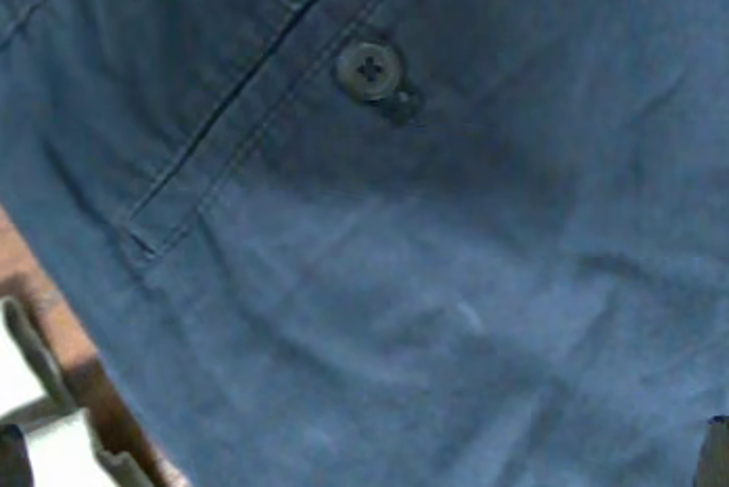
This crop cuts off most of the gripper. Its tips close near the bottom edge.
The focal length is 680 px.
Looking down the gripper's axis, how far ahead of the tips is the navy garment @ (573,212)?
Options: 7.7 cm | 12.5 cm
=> 7.7 cm
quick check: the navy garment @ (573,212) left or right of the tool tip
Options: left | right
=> right
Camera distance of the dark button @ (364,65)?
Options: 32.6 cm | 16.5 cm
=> 16.5 cm
